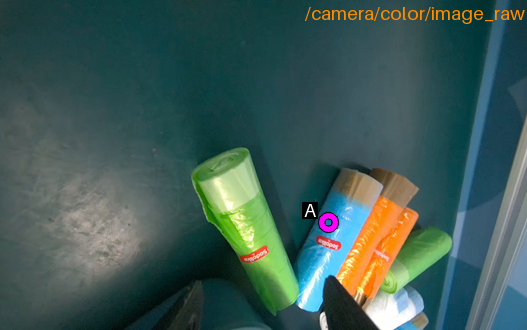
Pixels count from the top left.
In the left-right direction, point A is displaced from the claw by 2.7 inches right.
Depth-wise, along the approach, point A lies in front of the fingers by 3.4 inches.
